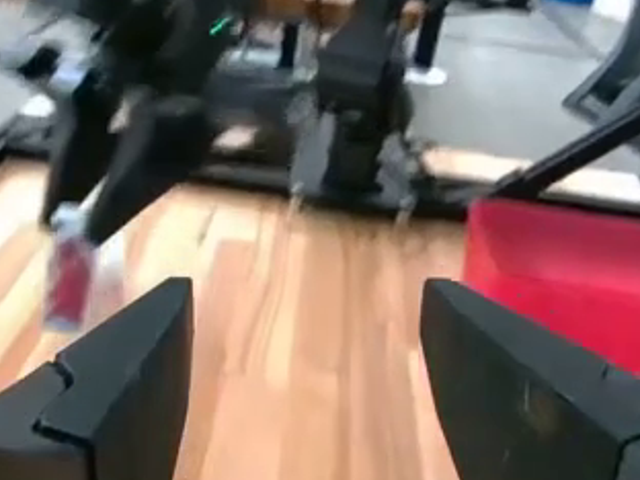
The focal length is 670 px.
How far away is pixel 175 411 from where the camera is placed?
0.091 metres

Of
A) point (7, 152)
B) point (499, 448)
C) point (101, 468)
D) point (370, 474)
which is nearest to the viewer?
point (101, 468)

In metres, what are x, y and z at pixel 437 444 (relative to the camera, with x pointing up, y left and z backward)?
(-0.133, -0.076, -0.452)

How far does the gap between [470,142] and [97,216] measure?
2.671 meters

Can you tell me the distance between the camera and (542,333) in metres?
0.089

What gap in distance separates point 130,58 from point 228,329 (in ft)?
0.810

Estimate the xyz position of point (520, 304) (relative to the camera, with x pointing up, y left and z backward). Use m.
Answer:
(-0.047, -0.148, -0.517)

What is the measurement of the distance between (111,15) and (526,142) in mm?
2830

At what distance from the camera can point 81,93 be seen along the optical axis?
1.123 feet

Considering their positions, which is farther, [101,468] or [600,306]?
[600,306]

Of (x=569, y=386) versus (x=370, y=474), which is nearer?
(x=569, y=386)

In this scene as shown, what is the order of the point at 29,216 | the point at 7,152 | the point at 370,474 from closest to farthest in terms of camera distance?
the point at 370,474
the point at 29,216
the point at 7,152

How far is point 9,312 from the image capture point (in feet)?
1.599

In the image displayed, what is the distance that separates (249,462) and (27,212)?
344mm

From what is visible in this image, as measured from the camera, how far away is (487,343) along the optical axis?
0.285ft

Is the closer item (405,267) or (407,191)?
(405,267)

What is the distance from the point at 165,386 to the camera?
8.4 centimetres

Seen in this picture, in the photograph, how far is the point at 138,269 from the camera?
561mm

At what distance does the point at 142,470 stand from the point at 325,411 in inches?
15.57

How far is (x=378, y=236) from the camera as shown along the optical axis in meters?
0.662

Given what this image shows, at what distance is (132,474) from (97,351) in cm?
1.4

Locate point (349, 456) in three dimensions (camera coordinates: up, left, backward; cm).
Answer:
(-13.6, -1.7, -43.2)

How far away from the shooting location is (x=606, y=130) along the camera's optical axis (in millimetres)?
657
